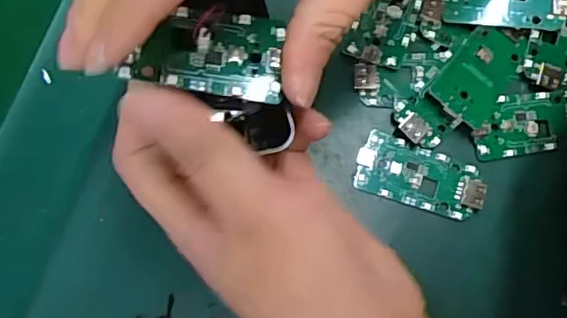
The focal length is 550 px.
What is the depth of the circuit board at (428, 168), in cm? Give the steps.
Edges: (356, 155), (484, 201)
True span ≈ 6.8 cm
Apparent span = sqrt((484 - 356)^2 + (201 - 155)^2) = 136 px
Depth = focal length * true span / apparent span = 550 * 6.8 / 136 = 27.5 cm
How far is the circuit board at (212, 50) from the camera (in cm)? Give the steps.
Edges: (117, 68), (283, 97)
True span ≈ 5.9 cm
Apparent span = sqrt((283 - 117)^2 + (97 - 68)^2) = 169 px
Depth = focal length * true span / apparent span = 550 * 5.9 / 169 = 19.2 cm
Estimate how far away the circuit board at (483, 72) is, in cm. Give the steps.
Edges: (520, 35), (453, 117)
True span ≈ 5.4 cm
Apparent span = sqrt((520 - 453)^2 + (117 - 35)^2) = 106 px
Depth = focal length * true span / apparent span = 550 * 5.4 / 106 = 28.0 cm
